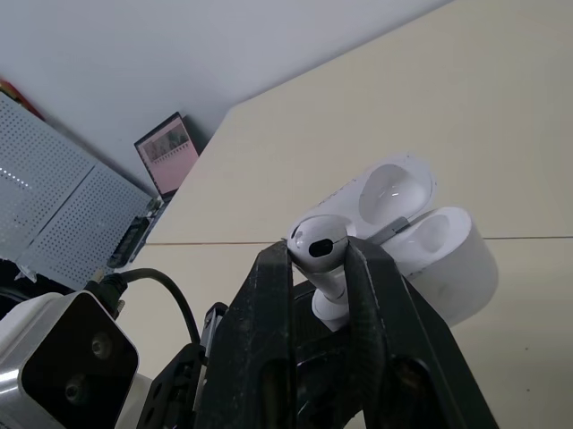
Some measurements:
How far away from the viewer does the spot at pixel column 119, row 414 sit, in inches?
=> 5.1 inches
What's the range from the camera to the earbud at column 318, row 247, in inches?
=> 3.7 inches
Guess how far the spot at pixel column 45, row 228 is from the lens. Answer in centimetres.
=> 129.8 centimetres
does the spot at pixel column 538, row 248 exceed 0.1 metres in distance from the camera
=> Yes
